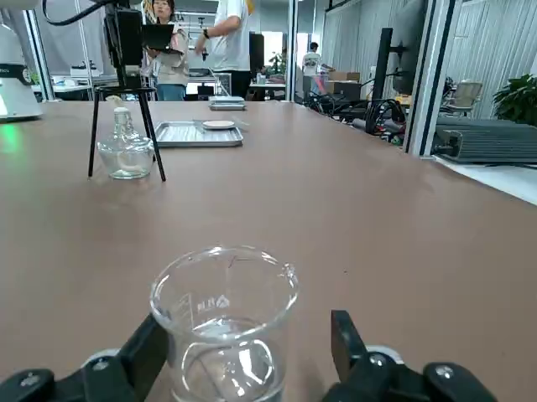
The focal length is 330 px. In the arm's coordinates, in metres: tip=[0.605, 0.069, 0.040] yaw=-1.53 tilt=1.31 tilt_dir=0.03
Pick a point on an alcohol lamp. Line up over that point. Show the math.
Alcohol lamp: at (126, 150)
Where the gripper would land: (251, 347)
Offset right in the image ~ -0.193 m
Offset up in the image ~ 0.328 m
Image right, in the arm's axes = (cos(yaw), sin(yaw)) = (cos(-1.53), sin(-1.53)) = (0.041, -0.999)
Image up, in the arm's axes = (-sin(yaw), cos(yaw)) = (0.999, 0.041)
Move = offset right * image right + offset up * image up = -0.193 * (0.041, -0.999) + 0.328 * (0.999, 0.041) = (0.320, 0.206) m
Goal = tip + move = (0.605, 0.069) + (0.320, 0.206) = (0.925, 0.275) m
Distance to move = sqrt(0.320**2 + 0.206**2) = 0.381 m
Already lined up (within 0.02 m)? 0.381 >= 0.02, so no
